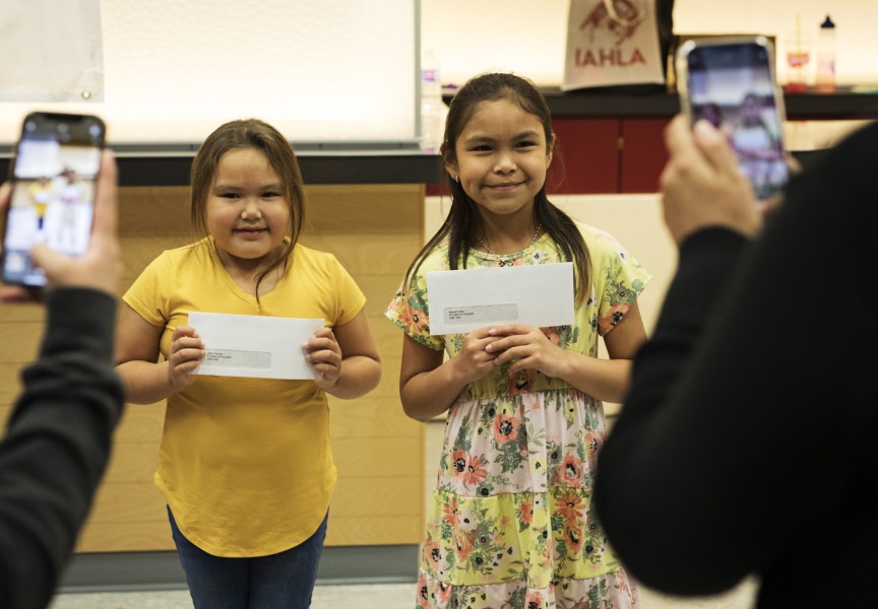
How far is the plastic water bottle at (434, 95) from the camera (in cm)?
372.9
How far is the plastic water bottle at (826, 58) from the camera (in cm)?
530.1
